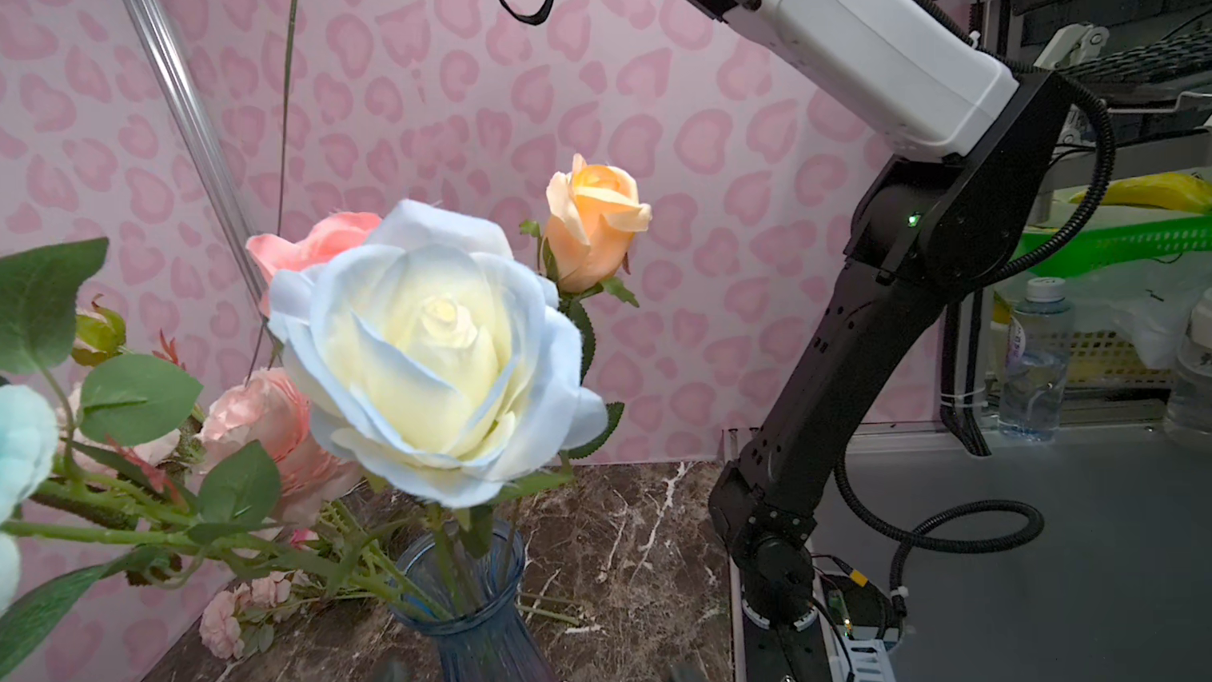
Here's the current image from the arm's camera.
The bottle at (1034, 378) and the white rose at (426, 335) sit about 0.791 m from each other.
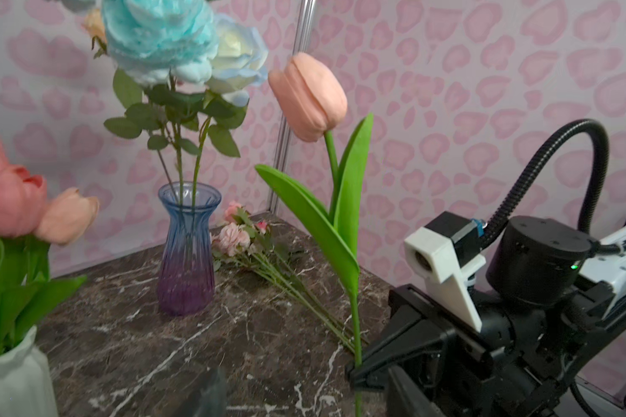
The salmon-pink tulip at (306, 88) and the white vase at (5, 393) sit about 0.335 m from each other.
